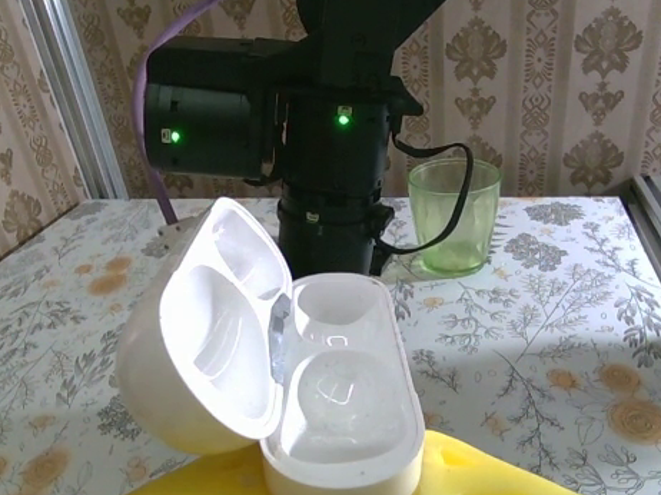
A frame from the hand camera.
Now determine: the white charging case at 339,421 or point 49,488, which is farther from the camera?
point 49,488
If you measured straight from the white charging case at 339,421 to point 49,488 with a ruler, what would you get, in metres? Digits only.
0.362
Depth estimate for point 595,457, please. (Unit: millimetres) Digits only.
331
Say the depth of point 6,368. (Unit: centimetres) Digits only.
47.7
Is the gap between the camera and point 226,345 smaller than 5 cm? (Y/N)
N
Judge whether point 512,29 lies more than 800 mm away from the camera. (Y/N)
N
